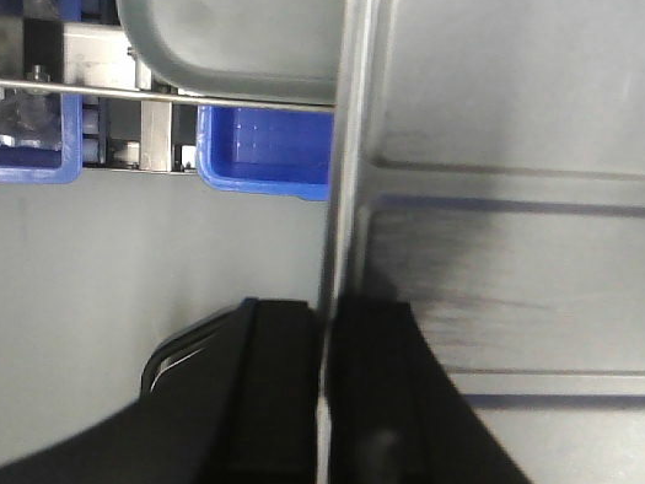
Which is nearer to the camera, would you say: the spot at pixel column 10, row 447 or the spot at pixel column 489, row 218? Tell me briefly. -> The spot at pixel column 489, row 218 is closer to the camera.
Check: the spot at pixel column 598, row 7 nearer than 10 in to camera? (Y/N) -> Y
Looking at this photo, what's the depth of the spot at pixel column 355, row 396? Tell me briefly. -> Close to 3.4 in.
